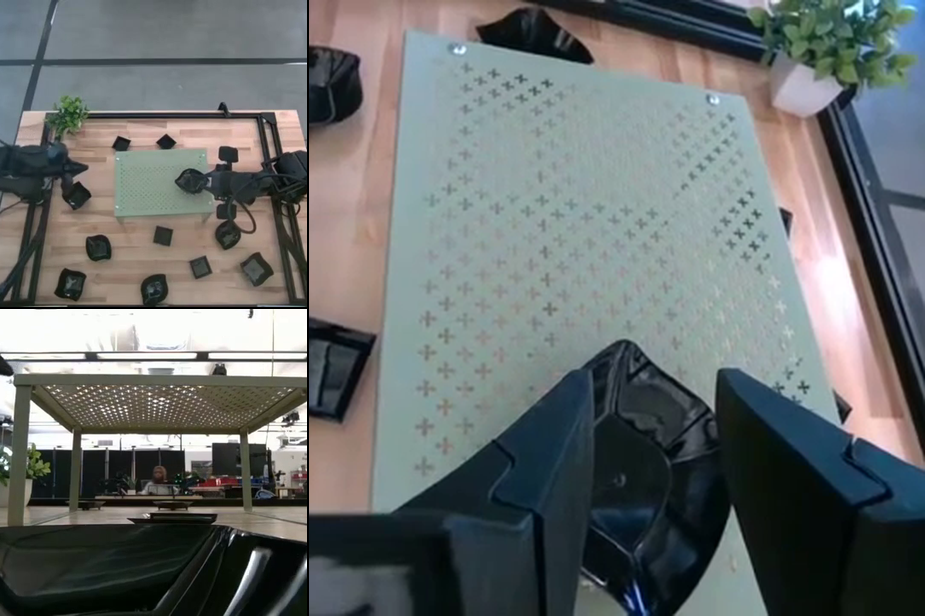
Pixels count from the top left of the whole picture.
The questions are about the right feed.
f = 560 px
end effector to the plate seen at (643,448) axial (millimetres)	99
